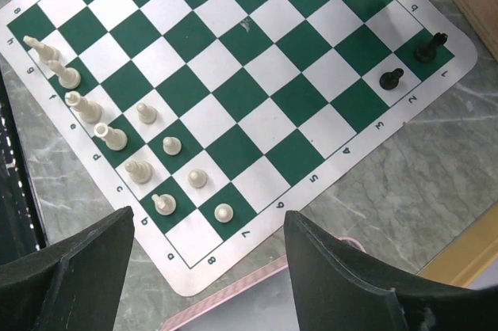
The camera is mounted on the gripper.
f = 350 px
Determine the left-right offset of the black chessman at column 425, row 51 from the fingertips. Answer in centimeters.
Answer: 18.1 right
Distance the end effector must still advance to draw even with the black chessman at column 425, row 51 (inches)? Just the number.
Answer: 7.4
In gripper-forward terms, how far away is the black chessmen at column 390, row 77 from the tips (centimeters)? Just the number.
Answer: 16.9
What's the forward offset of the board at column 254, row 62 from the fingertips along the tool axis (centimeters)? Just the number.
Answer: 19.7
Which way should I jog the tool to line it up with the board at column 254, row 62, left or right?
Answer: right
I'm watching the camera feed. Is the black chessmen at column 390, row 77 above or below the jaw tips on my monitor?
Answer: above
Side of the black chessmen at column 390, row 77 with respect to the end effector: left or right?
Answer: right
